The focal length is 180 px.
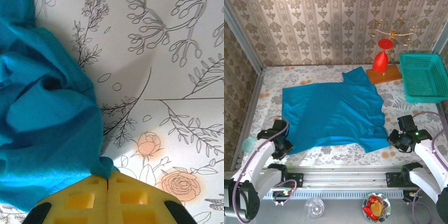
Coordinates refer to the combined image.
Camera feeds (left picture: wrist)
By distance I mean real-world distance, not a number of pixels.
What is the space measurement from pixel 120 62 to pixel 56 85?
0.160ft

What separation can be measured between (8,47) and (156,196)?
0.15 m

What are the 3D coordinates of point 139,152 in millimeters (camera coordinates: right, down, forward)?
(20, 31, 138)

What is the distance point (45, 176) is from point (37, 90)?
0.06 m

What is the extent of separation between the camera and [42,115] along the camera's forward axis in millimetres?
128

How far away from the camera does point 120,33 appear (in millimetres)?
118

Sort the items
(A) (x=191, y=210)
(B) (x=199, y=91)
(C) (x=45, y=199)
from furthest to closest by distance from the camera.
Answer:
(A) (x=191, y=210) > (B) (x=199, y=91) > (C) (x=45, y=199)

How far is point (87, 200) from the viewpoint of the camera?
0.235 ft

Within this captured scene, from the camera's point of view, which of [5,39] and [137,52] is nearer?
[137,52]

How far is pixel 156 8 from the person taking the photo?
10.8 centimetres

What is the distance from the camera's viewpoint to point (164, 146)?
131mm

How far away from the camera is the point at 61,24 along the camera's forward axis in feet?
0.42

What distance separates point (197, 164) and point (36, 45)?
0.450ft

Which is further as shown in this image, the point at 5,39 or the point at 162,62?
the point at 5,39

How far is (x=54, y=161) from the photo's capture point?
0.11 m

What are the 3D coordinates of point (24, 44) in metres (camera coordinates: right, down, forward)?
(-0.066, -0.051, 0.133)

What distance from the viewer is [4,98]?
140 millimetres
